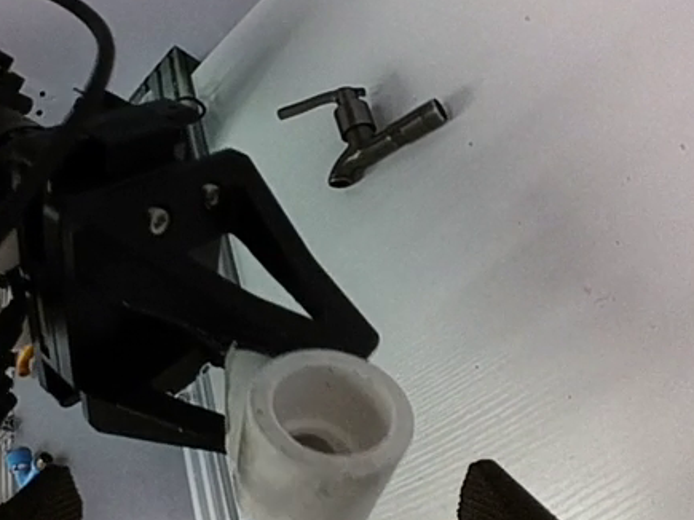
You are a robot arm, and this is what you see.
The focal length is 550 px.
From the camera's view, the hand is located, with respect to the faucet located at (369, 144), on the left.
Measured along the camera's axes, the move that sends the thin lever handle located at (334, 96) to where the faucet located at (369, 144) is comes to 2.3 centimetres right, 4.4 centimetres down and 3.0 centimetres back.
